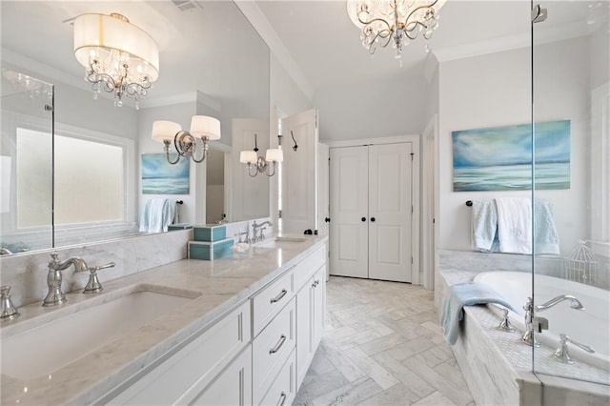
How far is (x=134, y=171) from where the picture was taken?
1.15m

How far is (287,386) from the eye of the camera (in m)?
1.38

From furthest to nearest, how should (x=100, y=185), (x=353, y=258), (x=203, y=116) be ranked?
1. (x=353, y=258)
2. (x=203, y=116)
3. (x=100, y=185)

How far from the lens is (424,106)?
3.49 m

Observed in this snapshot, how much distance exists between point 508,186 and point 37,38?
134 inches

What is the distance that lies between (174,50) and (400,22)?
1.24 meters

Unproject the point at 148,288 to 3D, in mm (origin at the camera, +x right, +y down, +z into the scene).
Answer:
(-572, 311, 939)

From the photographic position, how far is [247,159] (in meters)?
2.13

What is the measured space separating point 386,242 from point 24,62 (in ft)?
12.7

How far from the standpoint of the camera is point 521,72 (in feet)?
8.27

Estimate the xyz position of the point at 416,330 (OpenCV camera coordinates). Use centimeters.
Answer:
(105, 120, 242)

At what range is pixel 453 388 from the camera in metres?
1.69

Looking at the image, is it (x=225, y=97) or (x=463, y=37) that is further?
(x=463, y=37)

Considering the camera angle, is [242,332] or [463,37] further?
[463,37]

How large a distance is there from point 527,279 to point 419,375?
1.41 metres

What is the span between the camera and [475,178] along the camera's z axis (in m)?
2.66

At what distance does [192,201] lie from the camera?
1.48 m

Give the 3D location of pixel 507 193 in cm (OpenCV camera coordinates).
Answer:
(204, -9, 259)

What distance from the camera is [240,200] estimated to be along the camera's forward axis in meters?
2.01

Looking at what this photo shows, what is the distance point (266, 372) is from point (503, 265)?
255cm

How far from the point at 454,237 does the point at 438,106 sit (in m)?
1.43

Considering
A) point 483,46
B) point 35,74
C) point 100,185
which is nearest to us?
point 35,74

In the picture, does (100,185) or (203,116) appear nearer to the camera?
(100,185)
